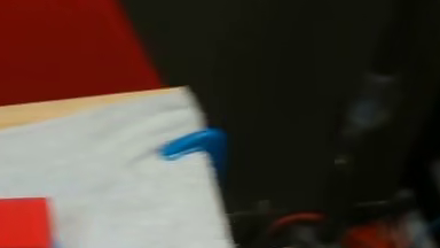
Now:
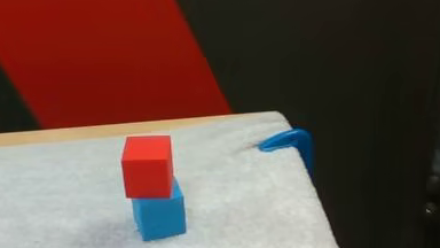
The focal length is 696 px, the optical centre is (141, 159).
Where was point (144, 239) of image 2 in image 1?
out of view
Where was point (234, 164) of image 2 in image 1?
[130, 183]
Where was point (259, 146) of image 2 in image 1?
[162, 152]
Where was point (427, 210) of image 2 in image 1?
[337, 161]
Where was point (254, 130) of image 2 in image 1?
[157, 124]
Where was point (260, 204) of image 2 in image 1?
out of view
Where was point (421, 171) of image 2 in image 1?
[333, 82]
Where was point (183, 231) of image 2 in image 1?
out of view
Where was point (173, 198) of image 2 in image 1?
out of view
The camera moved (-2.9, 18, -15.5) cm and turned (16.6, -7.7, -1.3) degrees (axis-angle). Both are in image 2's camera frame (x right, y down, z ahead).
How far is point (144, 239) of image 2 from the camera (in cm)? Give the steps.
In image 1: out of view, so can't triangulate
Estimated depth ≈ 60.8 cm
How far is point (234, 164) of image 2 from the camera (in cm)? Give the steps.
In image 1: (130, 183)
Lens distortion: small
Corrected for the turn = (130, 183) rotated by (-16.6, 7.7, 1.3) degrees = (224, 395)
Shift in y = 395 - 164 = 231 px
Pixels from centre = 395 - 159 = 236 px
Depth = (focal length * move down - pixels from centre * move ahead) / shift = (696 * 18 - 236 * (-15.5)) / 231 = (12528 - (-3658)) / 231 = 16186 / 231 = 70.1 cm
